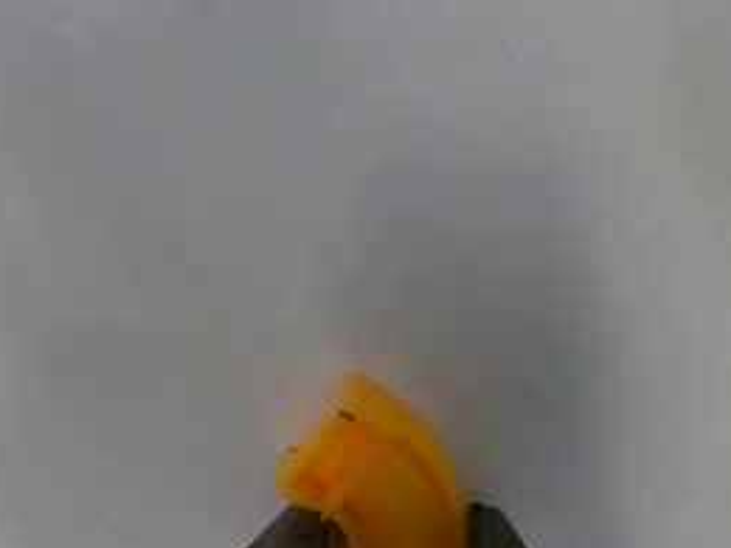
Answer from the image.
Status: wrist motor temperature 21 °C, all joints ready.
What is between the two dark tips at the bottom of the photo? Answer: A curved orange piece is between them.
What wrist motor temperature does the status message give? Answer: 21 °C
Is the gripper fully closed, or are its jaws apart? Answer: Its jaws are apart, so it isn't fully closed.
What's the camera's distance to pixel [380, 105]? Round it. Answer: 13 centimetres
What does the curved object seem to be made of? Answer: Probably plastic
